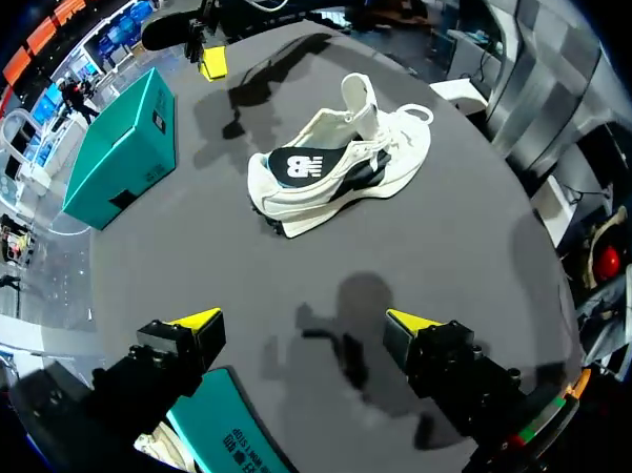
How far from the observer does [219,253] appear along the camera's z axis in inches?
12.50

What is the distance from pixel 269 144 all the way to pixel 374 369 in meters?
0.396

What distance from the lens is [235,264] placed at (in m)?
0.310

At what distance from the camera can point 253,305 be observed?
0.946ft

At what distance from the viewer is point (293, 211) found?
0.856 ft

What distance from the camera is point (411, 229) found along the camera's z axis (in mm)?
296

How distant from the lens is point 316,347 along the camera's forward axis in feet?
0.862

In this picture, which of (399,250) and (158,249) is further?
(158,249)

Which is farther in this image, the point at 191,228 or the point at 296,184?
the point at 191,228

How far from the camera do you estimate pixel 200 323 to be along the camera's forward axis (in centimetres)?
7.9

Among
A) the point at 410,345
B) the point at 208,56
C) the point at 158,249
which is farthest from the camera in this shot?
the point at 158,249

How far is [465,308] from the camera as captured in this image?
25.1 centimetres

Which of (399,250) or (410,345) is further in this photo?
(399,250)

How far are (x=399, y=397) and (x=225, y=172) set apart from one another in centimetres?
45.1

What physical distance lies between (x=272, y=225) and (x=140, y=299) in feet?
0.976

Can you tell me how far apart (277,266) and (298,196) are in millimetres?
112

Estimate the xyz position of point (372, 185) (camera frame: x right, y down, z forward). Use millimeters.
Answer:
(77, -69, 289)

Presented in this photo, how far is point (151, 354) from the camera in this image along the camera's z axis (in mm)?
50

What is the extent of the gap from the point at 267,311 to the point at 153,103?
0.512m

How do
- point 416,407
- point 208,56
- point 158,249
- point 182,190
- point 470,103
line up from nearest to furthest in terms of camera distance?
point 208,56, point 416,407, point 158,249, point 182,190, point 470,103

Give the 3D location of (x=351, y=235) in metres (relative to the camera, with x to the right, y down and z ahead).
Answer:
(0.049, -0.001, 0.304)

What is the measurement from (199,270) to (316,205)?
0.210 metres

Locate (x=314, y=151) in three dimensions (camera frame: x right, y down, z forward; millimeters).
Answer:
(-1, -107, 268)
